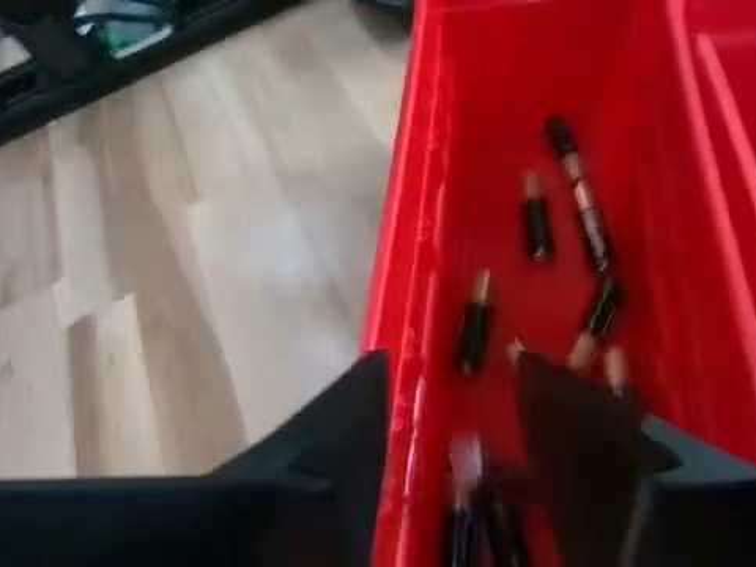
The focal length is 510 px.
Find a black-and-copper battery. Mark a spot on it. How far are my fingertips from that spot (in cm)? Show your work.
Where the fingertips would meet: at (462, 369), depth ≈ 10.9 cm
Black-and-copper battery: at (476, 322), depth ≈ 23.9 cm
Forward = object depth - fingertip depth = 23.9 - 10.9 = 13.0 cm
Right of the fingertips ≈ 1.9 cm
Down from the fingertips ≈ 0.0 cm
Total distance = sqrt(forward^2 + right^2 + down^2) = sqrt(13.0^2 + 1.9^2 + 0.0^2) = 13.1 cm
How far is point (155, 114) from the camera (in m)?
0.40
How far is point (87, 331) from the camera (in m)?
0.30
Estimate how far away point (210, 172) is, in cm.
34.9
